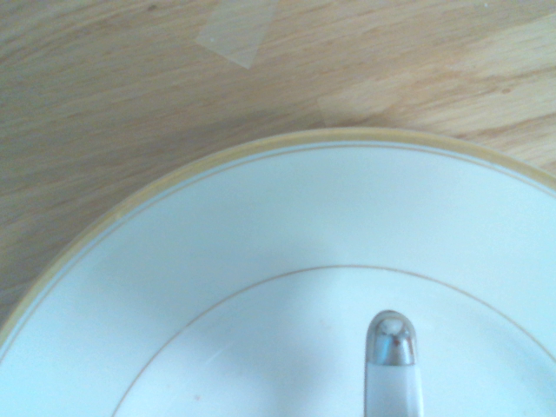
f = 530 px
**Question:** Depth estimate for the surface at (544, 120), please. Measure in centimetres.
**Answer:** I'd say 18.5 cm.

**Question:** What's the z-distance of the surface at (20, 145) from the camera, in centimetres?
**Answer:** 19.3 cm from the camera.

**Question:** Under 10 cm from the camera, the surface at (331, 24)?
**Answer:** No

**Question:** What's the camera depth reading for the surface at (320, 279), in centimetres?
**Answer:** The surface at (320, 279) sits about 18.1 cm away.

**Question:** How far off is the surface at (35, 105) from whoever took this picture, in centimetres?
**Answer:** Approximately 19.4 cm.

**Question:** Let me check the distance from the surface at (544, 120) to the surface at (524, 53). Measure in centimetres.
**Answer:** Somewhere around 2.5 cm.

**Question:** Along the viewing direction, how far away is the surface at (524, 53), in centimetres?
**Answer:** 18.7 cm or so.

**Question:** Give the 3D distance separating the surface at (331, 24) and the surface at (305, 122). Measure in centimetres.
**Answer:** About 3.7 cm, straight-line.

